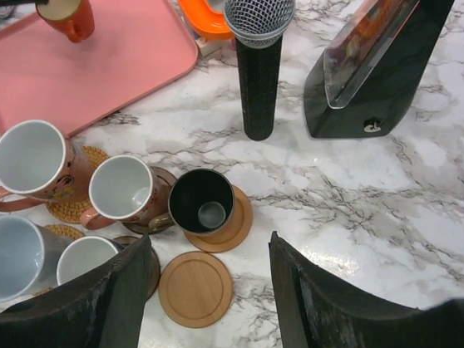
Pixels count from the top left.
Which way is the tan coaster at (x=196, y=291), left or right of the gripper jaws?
left
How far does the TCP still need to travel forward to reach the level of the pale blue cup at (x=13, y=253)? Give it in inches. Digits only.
4.4
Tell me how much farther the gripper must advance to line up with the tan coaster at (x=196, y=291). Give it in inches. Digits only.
3.5
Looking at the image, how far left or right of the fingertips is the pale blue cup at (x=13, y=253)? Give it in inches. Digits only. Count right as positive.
-9.1
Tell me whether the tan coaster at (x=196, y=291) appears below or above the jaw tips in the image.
below
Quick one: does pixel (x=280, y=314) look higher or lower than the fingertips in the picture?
lower
